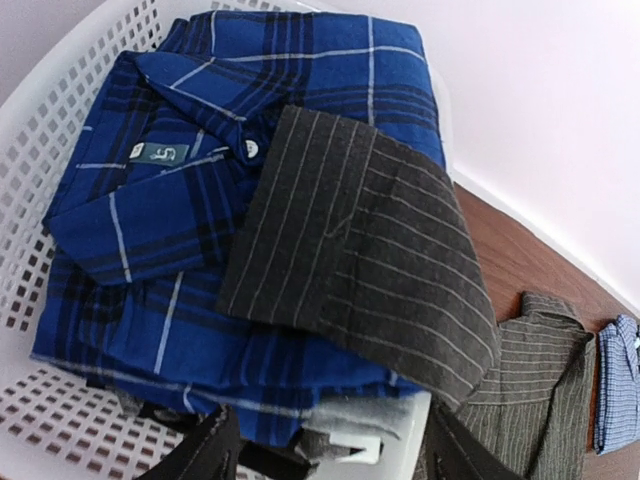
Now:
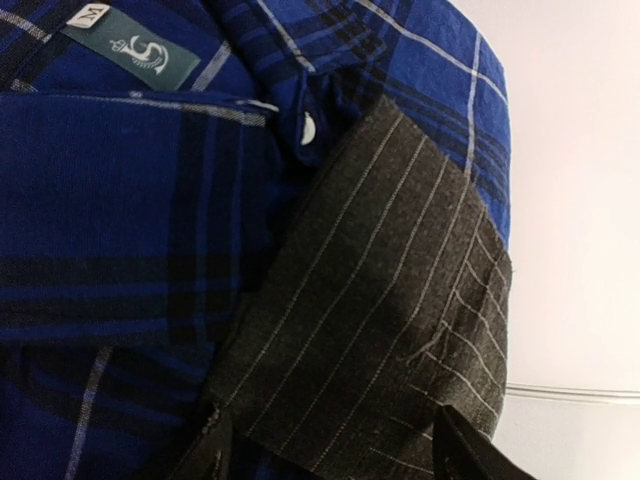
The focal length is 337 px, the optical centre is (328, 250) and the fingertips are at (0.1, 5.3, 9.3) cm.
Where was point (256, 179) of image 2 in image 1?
[229, 182]
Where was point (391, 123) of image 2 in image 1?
[294, 116]
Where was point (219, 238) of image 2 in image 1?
[218, 212]
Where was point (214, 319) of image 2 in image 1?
[224, 249]
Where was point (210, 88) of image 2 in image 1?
[198, 154]
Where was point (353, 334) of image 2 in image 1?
[299, 233]
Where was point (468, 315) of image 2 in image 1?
[382, 199]
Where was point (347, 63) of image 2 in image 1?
[269, 102]
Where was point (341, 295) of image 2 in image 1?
[286, 214]
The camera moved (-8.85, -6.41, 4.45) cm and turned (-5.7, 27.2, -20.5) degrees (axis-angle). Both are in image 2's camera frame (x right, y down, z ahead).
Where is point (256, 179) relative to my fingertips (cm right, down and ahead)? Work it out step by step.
In image 1: (229, 182)
Lens distortion: small
Corrected for the turn = (229, 182) rotated by (5.7, -27.2, 20.5) degrees = (57, 44)
Parallax in x = 57 - 256 = -199 px
Pixels from centre = 57 - 328 = -271 px
Depth = (focal length * move right - pixels from centre * move ahead) / parallax = (337 * (-8.85) - (-271) * 4.45) / (-199) = (-2982.45 - (-1205.95)) / (-199) = -1776.5 / (-199) = 8.9 cm
Right of the camera = (x - centre x) * depth / focal length = (256 - 328) * 8.9 / 337 = -1.9 cm
Down from the camera = (y - centre y) * depth / focal length = (179 - 250) * 8.9 / 337 = -1.9 cm
Offset = (right, down, depth) - fingertips = (-1.9, -1.9, 8.9) - (0.1, 5.3, 9.3) = (-2.0, -7.2, -0.4) cm
Would the fingertips close on that exact spot? no
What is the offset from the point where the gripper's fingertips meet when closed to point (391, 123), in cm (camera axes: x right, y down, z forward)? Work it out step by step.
In image 1: (294, 116)
Lens distortion: small
Corrected for the turn = (294, 116) rotated by (5.7, -27.2, 20.5) degrees = (179, 16)
Parallax in x = 179 - 391 = -212 px
Pixels from centre = 179 - 328 = -149 px
Depth = (focal length * move right - pixels from centre * move ahead) / parallax = (337 * (-8.85) - (-149) * 4.45) / (-212) = (-2982.45 - (-663.05)) / (-212) = -2319.4 / (-212) = 10.9 cm
Right of the camera ~ 2.2 cm
Down from the camera ~ -4.4 cm
Offset = (right, down, depth) - fingertips = (2.2, -4.4, 10.9) - (0.1, 5.3, 9.3) = (2.1, -9.7, 1.6) cm
Would the fingertips close on that exact spot? no
